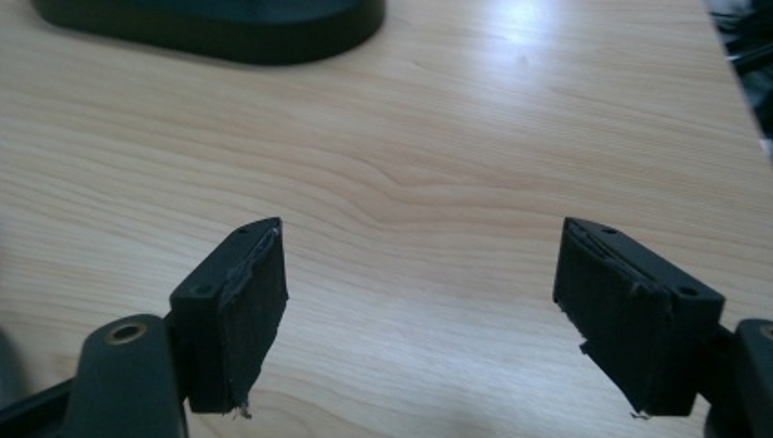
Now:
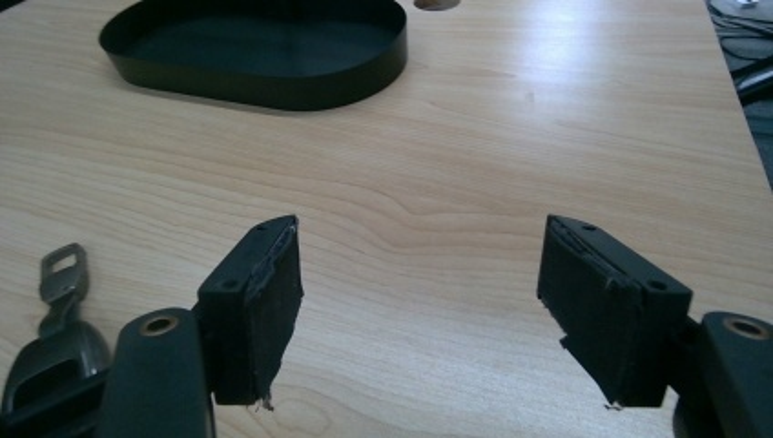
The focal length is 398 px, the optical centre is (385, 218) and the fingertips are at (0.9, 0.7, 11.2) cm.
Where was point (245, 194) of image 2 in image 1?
[199, 159]
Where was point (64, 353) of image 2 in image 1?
out of view
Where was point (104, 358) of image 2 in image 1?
[12, 364]
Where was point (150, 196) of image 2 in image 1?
[77, 159]
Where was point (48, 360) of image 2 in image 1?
out of view
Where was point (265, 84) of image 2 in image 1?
[221, 31]
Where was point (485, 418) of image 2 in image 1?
[496, 422]
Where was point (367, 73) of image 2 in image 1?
[342, 26]
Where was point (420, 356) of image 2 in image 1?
[416, 351]
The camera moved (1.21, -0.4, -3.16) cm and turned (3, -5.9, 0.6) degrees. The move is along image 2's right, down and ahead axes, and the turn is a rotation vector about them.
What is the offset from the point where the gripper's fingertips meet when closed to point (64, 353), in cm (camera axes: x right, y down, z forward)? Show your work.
In image 1: out of view, so can't triangulate
Depth by eye ≈ 17.2 cm
Right of the camera = (x - centre x) × depth / focal length = (64 - 385) × 17.2 / 398 = -13.9 cm
Down from the camera = (y - centre y) × depth / focal length = (353 - 218) × 17.2 / 398 = 5.8 cm
From the fingertips = (right, down, depth) - fingertips = (-13.9, 5.8, 17.2) - (0.9, 0.7, 11.2) = (-14.8, 5.1, 6.0) cm
If I closed now, would that point be between the fingertips? no
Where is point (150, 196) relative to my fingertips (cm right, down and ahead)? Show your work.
In image 1: (77, 159)
Lens distortion: small
Corrected for the turn = (77, 159) rotated by (-3, 5.9, -0.6) degrees = (139, 186)
Shift in x = 139 - 150 = -11 px
Pixels from centre = 139 - 385 = -246 px
Depth = (focal length × move right - pixels from centre × move ahead) / shift = (398 × 1.21 - (-246) × (-3.16)) / (-11) = (481.58 - 777.36) / (-11) = -295.78 / (-11) = 26.9 cm
Right of the camera ≈ -16.1 cm
Down from the camera ≈ -1.5 cm
From the fingertips = (right, down, depth) - fingertips = (-16.1, -1.5, 26.9) - (0.9, 0.7, 11.2) = (-17.0, -2.2, 15.7) cm
If I closed now, would that point be between the fingertips? no
